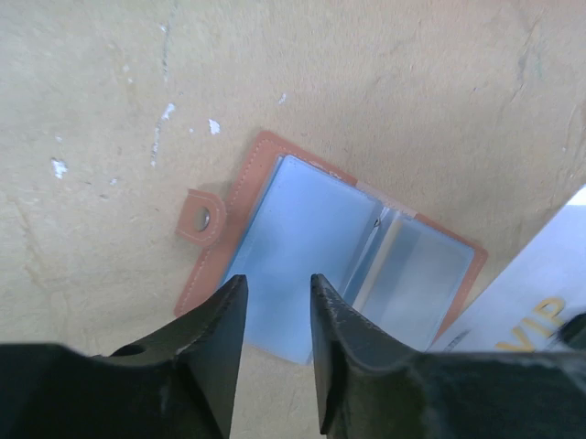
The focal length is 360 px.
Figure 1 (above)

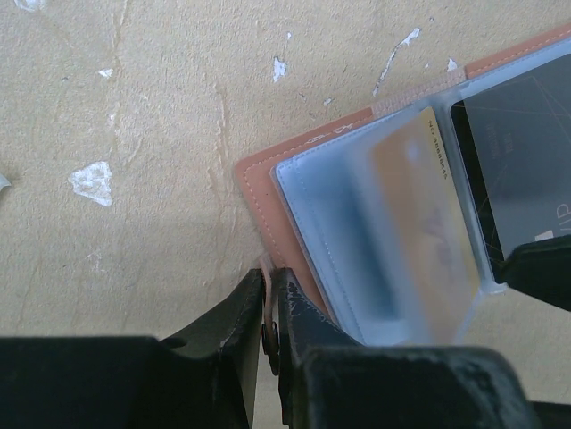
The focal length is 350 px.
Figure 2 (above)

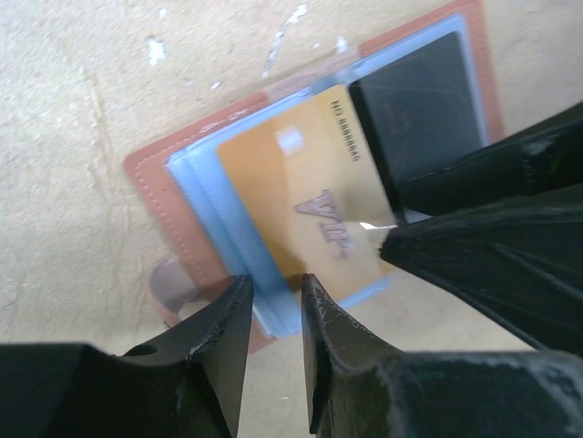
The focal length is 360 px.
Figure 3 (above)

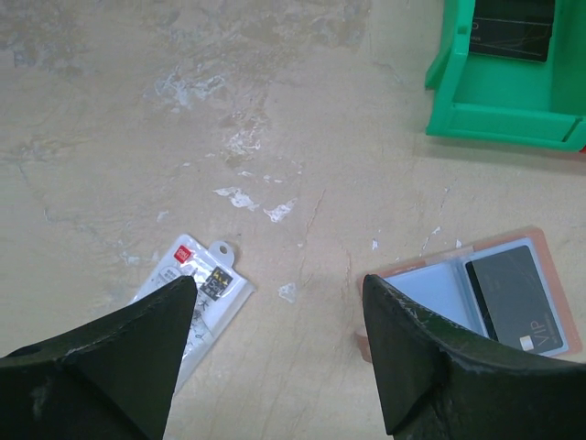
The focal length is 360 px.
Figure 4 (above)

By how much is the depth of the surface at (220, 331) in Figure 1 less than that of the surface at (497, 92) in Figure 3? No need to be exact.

0.08 m

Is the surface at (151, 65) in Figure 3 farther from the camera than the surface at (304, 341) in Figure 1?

no

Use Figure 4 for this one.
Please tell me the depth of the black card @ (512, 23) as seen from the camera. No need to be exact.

0.31 m

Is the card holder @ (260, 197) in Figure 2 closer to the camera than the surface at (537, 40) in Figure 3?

yes

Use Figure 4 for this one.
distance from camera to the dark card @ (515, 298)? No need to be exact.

0.29 m

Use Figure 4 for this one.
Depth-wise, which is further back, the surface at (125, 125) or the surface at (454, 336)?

the surface at (125, 125)

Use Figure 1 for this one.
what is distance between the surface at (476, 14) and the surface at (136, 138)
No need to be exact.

0.20 m

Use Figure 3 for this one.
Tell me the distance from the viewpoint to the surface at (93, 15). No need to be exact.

0.11 m

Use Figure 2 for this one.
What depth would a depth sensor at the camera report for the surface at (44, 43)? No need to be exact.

0.12 m

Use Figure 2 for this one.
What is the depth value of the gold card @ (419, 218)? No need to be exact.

0.15 m

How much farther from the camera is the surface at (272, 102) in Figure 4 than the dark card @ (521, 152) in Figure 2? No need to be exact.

0.18 m

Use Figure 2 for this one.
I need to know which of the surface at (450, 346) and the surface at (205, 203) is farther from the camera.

the surface at (205, 203)

